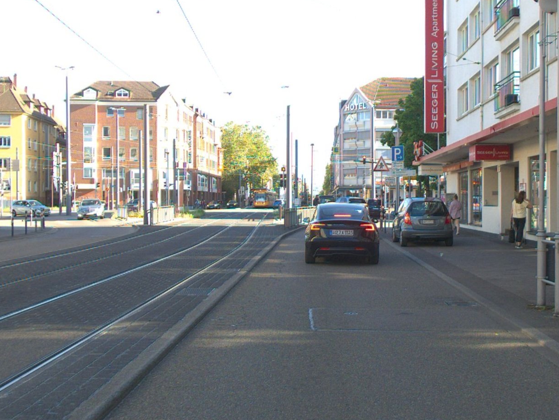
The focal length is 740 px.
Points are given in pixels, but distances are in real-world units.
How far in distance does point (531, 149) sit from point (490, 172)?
6972mm

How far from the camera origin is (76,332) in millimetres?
8416

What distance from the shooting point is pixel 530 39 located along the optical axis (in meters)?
24.3

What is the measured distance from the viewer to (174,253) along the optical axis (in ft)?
68.5

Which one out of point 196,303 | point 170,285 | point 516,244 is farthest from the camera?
point 516,244

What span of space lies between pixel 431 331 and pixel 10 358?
458cm

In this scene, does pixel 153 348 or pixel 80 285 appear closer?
pixel 153 348

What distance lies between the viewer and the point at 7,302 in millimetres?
10812

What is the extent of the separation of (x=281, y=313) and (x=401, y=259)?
1002 cm

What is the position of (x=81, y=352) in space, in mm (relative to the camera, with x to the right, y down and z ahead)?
(-1862, 1284, 7199)

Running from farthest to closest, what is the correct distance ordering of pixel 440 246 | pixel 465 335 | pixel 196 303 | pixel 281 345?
1. pixel 440 246
2. pixel 196 303
3. pixel 465 335
4. pixel 281 345

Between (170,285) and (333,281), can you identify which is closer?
(170,285)

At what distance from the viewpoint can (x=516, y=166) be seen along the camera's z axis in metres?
27.4

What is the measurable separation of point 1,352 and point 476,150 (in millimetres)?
20880

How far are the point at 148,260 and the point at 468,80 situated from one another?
20.7m

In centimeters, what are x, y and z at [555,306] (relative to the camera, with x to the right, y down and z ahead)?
(395, 131, 1038)

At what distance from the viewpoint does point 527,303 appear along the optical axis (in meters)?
10.8

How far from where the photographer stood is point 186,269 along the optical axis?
16.0 meters

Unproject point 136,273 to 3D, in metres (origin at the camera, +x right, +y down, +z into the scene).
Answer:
(-2.85, 1.21, 15.11)

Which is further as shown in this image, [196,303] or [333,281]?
[333,281]

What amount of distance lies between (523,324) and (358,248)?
7.92 m

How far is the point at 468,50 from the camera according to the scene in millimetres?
33615

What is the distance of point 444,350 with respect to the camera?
300 inches
